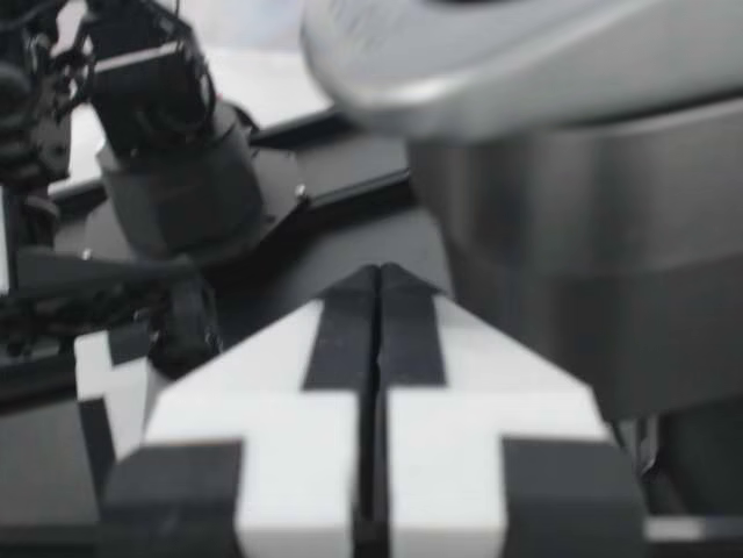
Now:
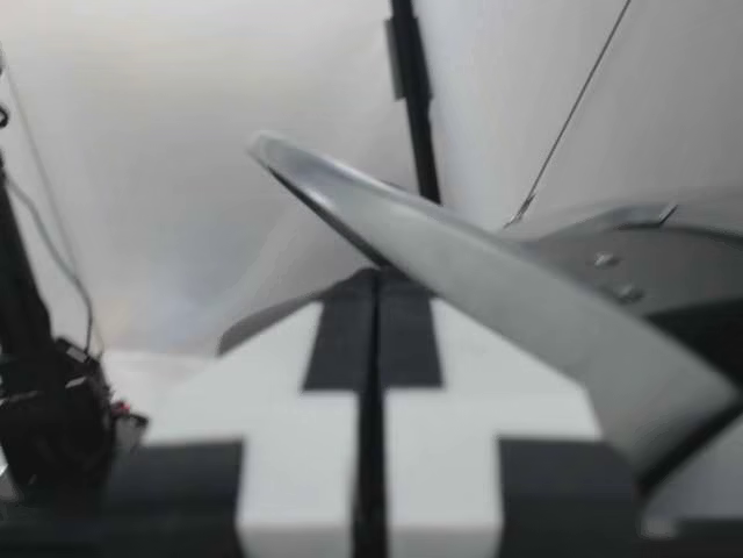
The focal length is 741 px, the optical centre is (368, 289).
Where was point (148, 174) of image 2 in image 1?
out of view
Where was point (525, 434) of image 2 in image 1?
on the gripper
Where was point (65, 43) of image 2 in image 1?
out of view
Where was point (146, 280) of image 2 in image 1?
out of view
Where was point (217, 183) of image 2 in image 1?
out of view
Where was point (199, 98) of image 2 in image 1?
out of view
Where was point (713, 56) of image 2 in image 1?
out of view
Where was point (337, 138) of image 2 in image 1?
out of view
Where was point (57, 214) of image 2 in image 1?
out of view
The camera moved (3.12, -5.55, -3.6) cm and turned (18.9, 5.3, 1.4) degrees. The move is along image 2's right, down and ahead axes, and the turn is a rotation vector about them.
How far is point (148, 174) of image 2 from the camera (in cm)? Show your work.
Match in image 1: out of view, so can't triangulate
Depth by eye ≈ 89.1 cm
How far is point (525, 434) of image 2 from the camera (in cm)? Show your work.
Match in image 1: it moves with the camera, so can't triangulate
Depth by eye ≈ 6.8 cm
